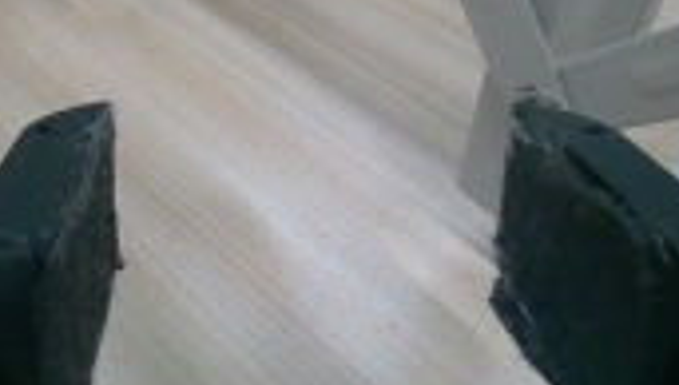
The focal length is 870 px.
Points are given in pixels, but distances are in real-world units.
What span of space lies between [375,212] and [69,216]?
142 mm

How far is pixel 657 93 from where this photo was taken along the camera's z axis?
14.1 centimetres

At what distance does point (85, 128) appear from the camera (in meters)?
0.093

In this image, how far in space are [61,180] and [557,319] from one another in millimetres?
52

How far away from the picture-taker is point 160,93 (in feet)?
0.771

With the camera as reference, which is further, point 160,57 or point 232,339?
point 160,57

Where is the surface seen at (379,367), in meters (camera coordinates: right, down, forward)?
(0.008, 0.036, 0.188)

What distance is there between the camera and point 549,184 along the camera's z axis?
0.092m

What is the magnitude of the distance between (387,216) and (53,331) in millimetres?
146

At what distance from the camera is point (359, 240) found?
0.209 meters

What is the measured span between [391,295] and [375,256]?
11mm

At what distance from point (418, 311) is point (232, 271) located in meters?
0.043

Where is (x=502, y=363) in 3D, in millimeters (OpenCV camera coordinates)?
(33, 35, 191)

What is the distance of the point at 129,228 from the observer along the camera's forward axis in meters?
0.204

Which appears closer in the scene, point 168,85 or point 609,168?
point 609,168

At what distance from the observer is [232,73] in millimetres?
242

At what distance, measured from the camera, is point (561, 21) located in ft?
0.481

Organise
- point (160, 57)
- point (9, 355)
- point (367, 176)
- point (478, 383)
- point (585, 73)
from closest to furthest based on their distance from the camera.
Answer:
point (9, 355), point (585, 73), point (478, 383), point (367, 176), point (160, 57)

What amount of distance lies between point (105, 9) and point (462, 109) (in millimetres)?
111

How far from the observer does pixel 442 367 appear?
7.46 inches

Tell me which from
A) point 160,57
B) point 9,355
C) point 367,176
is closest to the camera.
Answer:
point 9,355

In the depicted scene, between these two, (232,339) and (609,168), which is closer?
(609,168)

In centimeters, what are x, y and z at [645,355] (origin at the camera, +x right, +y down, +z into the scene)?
(2.5, 1.3, 7.8)
